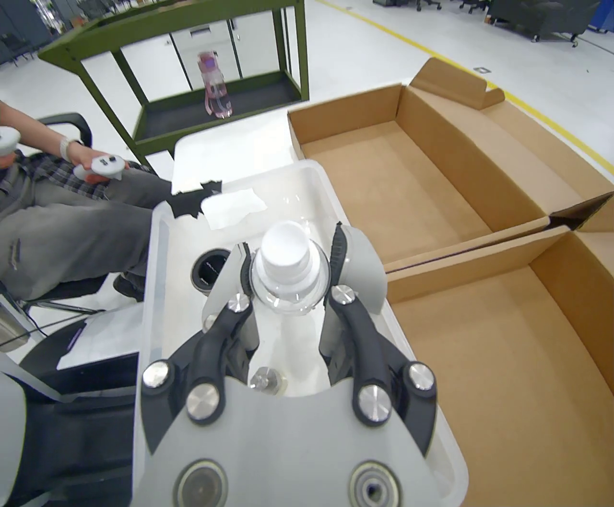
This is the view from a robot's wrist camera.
Query: Which of the surface at (82, 65) and the surface at (503, 60) is the camera farther from?
Result: The surface at (503, 60).
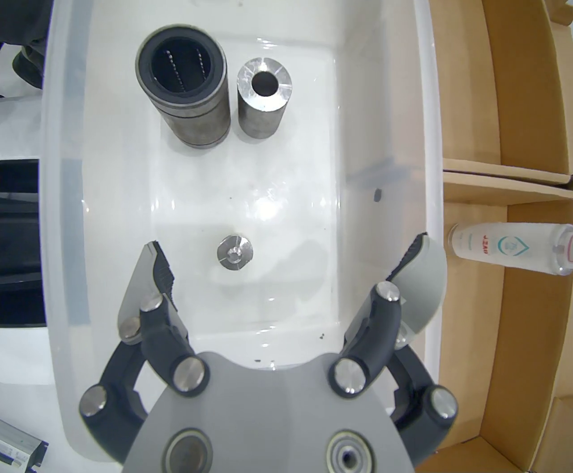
Query: Which of the metal sleeve at (263, 100) and the surface at (183, 166) is the camera farther from?
Result: The surface at (183, 166).
